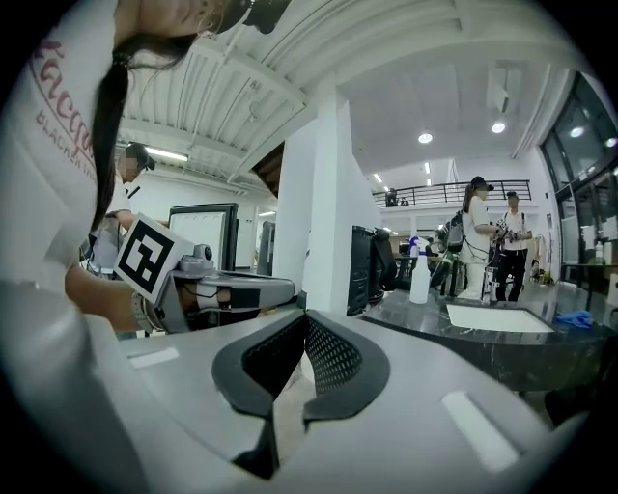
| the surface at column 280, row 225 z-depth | 168 centimetres |
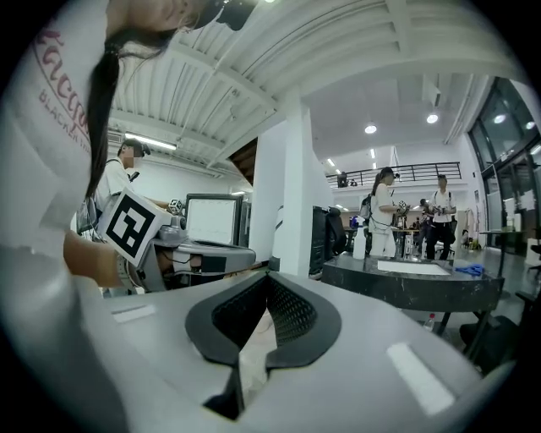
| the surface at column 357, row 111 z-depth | 352 centimetres |
